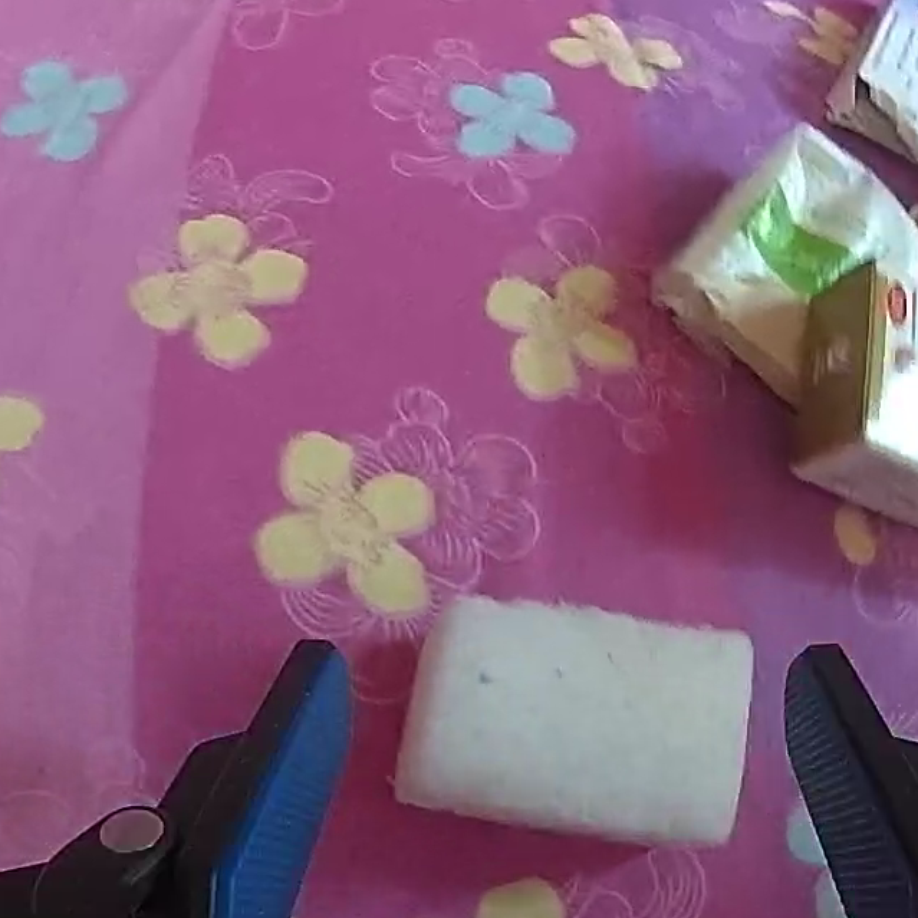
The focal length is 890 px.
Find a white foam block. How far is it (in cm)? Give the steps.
Position in the image: (576, 723)
Edge pixels: (560, 832), (596, 608)
Size in the image = √((596 - 560)² + (832 - 608)²) = 227 px
Real size ≈ 3.9 cm
Depth = focal length × real size / size in the image = 890 × 3.9 / 227 = 15.3 cm
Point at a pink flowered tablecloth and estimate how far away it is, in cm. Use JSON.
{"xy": [6, 203], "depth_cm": 18.4}
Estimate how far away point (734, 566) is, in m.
0.20
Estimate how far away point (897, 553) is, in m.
0.22
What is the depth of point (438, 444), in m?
0.19
